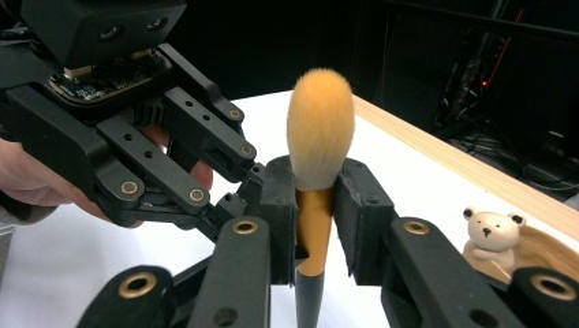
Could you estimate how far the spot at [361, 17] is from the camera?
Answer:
1.358 meters.
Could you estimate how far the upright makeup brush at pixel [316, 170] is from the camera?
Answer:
0.083 meters.
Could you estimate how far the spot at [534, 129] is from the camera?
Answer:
1.627 meters.
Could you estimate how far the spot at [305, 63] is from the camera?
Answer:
1.517 meters.
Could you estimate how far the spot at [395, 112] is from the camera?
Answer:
1.603 meters.
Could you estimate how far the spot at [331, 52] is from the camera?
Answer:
1.588 meters.
